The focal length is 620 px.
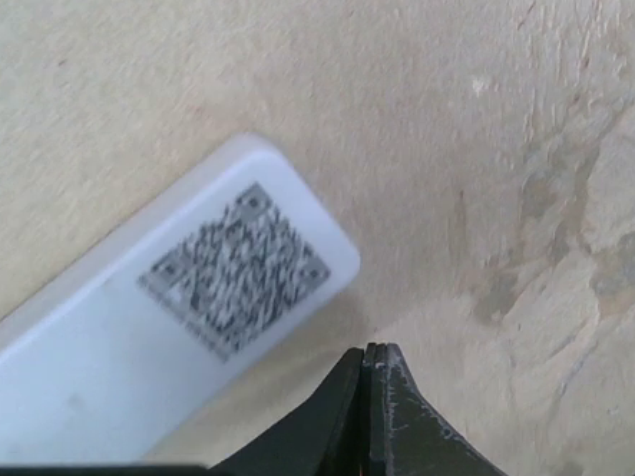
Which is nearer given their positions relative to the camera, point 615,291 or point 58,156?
point 58,156

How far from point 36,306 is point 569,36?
0.135 m

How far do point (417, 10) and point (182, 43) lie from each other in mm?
51

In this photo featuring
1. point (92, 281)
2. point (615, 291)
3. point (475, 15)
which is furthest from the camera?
point (615, 291)

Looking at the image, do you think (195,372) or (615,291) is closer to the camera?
(195,372)

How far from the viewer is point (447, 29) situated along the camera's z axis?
0.457ft

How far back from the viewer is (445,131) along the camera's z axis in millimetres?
147

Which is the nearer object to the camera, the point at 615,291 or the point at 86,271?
the point at 86,271

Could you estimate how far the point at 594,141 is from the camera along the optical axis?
0.159 m

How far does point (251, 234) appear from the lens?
0.120 meters

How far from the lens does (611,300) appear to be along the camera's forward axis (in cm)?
18.0

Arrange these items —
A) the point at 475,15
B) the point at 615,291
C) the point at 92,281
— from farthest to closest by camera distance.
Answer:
the point at 615,291, the point at 475,15, the point at 92,281

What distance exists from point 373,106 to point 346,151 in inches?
0.47

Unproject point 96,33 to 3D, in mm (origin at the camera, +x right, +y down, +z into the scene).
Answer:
(-41, -38, 123)

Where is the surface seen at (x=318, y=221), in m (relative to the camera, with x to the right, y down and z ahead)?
(0.001, -0.003, 0.124)

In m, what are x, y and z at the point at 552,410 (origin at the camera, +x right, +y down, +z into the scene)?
(0.075, 0.055, 0.187)

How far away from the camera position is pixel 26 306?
0.132 meters

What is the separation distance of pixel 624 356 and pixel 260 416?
0.119 m

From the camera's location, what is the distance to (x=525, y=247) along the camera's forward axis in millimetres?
164

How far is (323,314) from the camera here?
0.506 ft

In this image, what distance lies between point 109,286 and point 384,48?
0.248 ft

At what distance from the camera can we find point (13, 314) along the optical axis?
133 millimetres
